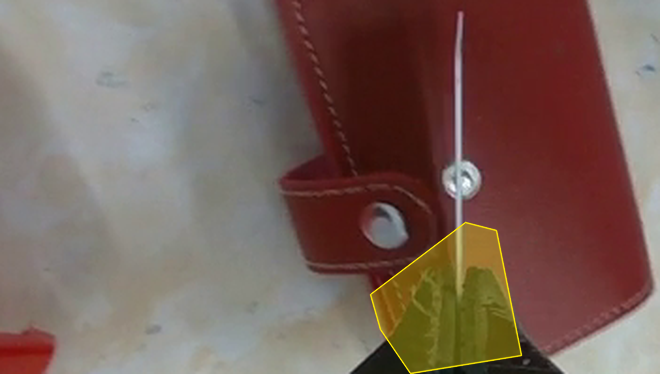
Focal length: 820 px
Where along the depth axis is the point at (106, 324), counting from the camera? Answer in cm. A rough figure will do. I'd say 19 centimeters.
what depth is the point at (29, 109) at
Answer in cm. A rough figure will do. The camera is 18 centimeters from the point at (29, 109).
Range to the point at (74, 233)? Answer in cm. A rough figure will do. Roughly 18 centimeters.
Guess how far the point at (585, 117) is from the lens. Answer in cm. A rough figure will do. It's about 19 centimeters away.
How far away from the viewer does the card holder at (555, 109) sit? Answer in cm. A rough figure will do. The camera is 19 centimeters from the card holder at (555, 109).
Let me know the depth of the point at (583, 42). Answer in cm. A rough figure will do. Roughly 19 centimeters from the viewpoint.
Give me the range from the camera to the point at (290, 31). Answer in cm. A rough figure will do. It's 17 centimeters away.
